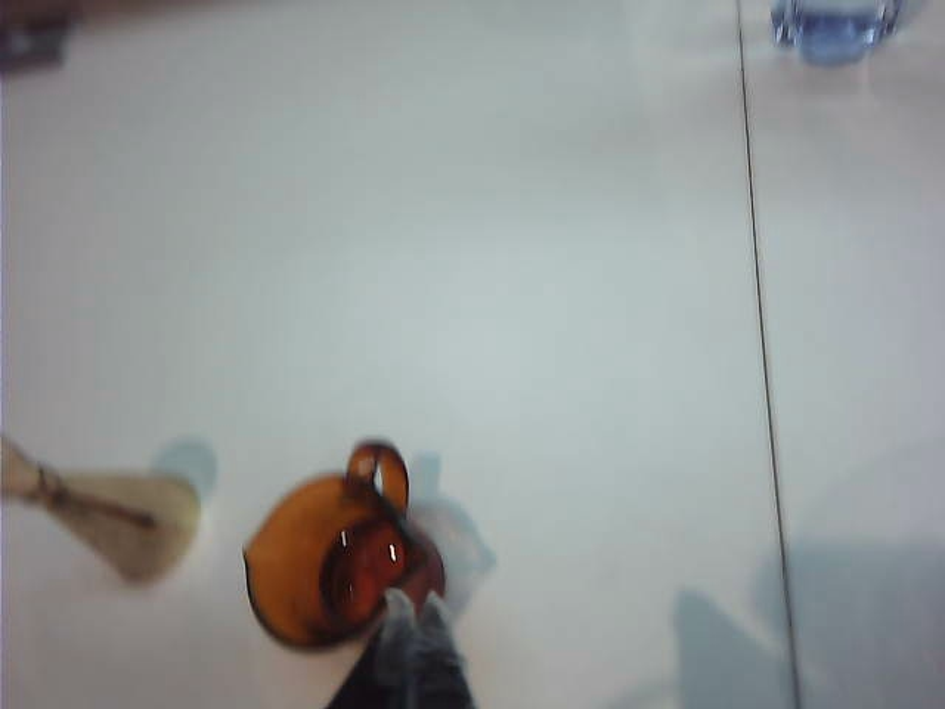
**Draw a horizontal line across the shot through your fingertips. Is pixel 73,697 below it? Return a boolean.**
True.

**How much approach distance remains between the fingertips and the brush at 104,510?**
15.0 cm.

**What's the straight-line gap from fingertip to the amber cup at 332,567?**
About 19.8 cm from the amber cup at 332,567.

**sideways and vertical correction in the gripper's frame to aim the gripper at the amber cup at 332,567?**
Shift 5.5 cm to the left and 14.0 cm down.

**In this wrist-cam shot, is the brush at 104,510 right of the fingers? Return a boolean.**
False

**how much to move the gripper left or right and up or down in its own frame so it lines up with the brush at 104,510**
The sideways and vertical offset from the gripper's axis to the brush at 104,510 is 15.9 cm to the left and 13.1 cm down.

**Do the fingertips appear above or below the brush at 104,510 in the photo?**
The fingertips appear below the brush at 104,510 in the photo.

